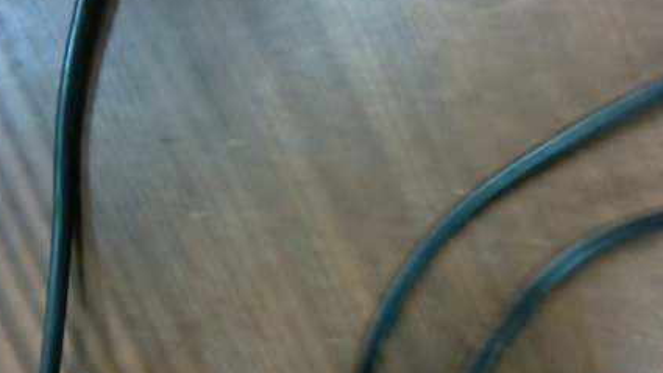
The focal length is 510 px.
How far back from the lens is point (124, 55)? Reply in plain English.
Depth: 9.6 cm.
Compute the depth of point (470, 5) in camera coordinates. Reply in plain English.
Close to 9.4 cm.
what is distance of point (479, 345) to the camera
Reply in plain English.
About 9.5 cm.
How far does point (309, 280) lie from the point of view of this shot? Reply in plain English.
About 9.6 cm from the camera.
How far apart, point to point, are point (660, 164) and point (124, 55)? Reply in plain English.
Roughly 10.3 cm in a straight line.
